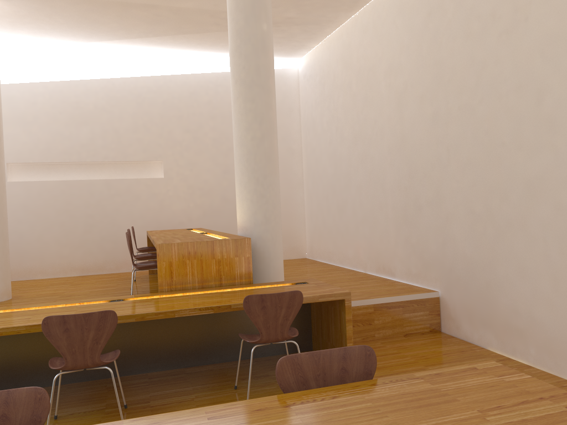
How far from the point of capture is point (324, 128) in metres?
7.09

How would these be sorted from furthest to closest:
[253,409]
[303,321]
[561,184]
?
1. [303,321]
2. [561,184]
3. [253,409]

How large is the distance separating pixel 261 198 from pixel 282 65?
13.9 feet

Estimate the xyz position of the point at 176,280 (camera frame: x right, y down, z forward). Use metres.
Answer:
(-0.85, 0.54, 3.89)

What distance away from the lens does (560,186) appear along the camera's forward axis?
3232mm

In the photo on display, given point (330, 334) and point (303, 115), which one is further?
point (303, 115)

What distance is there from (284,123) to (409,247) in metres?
3.67

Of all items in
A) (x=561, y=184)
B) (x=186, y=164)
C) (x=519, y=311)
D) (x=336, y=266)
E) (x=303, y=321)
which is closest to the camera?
(x=561, y=184)

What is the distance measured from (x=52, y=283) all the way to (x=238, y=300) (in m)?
4.12

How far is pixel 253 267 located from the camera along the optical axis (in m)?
4.55

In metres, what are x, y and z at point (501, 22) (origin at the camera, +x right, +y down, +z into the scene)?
(1.63, -1.42, 3.67)

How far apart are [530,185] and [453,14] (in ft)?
5.58

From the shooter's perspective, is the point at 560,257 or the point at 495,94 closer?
the point at 560,257

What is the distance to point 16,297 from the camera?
5.37 m

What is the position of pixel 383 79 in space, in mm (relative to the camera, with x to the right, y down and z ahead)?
(1102, -1454, 5383)

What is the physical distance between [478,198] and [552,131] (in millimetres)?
870

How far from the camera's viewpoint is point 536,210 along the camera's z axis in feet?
11.2

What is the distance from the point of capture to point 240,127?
4.56 m

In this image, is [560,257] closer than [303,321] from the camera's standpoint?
Yes

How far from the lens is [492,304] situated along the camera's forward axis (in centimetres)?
390

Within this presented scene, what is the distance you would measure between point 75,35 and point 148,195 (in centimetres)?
237

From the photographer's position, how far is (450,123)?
430cm

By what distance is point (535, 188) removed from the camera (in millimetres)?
3426
